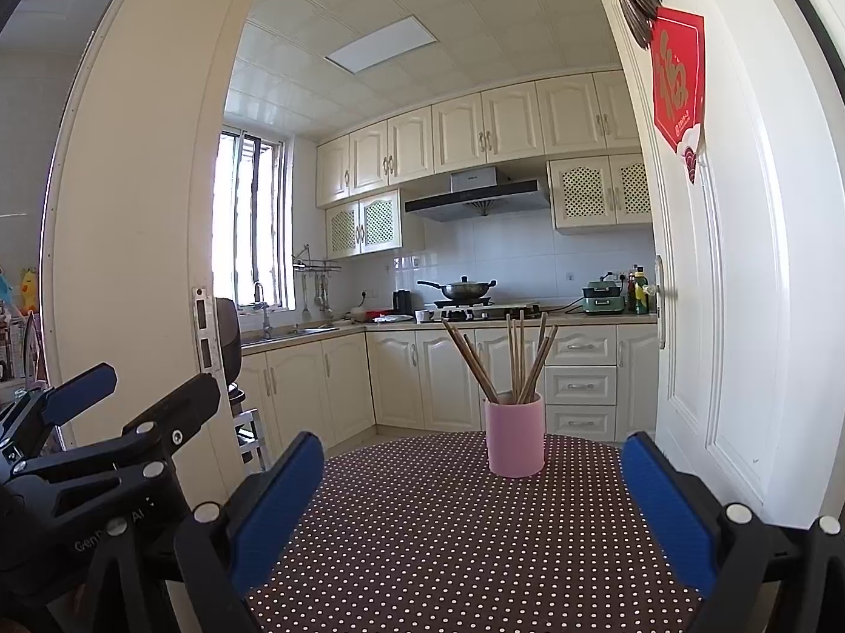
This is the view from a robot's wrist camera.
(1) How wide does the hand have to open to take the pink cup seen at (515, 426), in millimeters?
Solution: It measures about 78 millimeters.
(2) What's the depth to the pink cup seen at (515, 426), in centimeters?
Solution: It's 47.5 centimeters away.
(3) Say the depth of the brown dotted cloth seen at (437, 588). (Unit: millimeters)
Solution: 275 millimeters or so.
